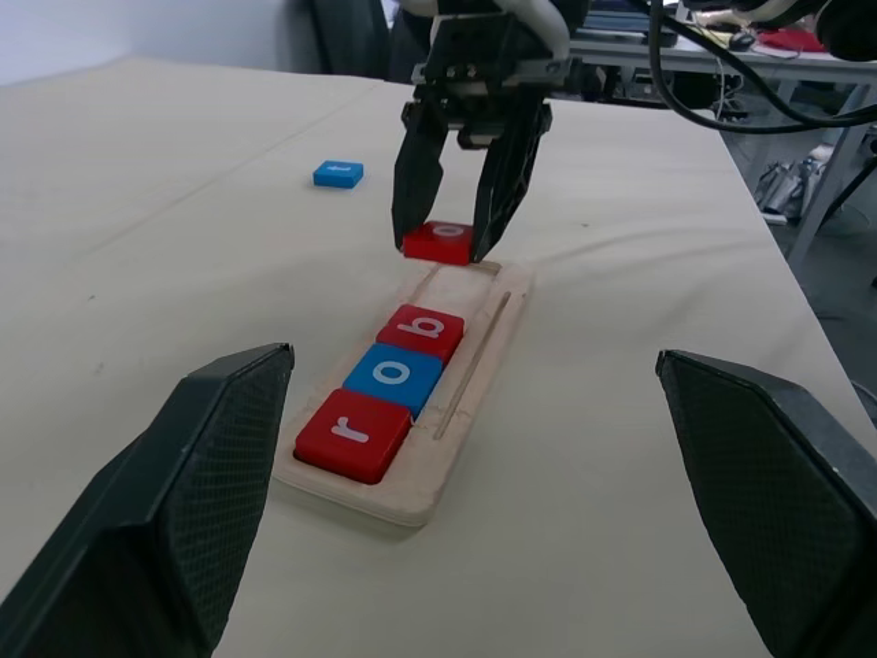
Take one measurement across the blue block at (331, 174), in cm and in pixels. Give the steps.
Physical size ≈ 3.8 cm
Edge pixels: (313, 174), (363, 174)
Size in pixels = 363 − 313 = 50 px
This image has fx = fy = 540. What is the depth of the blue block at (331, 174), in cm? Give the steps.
Distance from the camera = focal length × physical size ÷ size in pixels = 540 × 3.8 ÷ 50 = 41.0 cm
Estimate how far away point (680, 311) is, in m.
0.282
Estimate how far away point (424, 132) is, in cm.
23.2
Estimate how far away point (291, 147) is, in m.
0.474
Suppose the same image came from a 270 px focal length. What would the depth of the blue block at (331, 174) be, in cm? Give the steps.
Distance from the camera = focal length × physical size ÷ size in pixels = 270 × 3.8 ÷ 50 = 20.5 cm
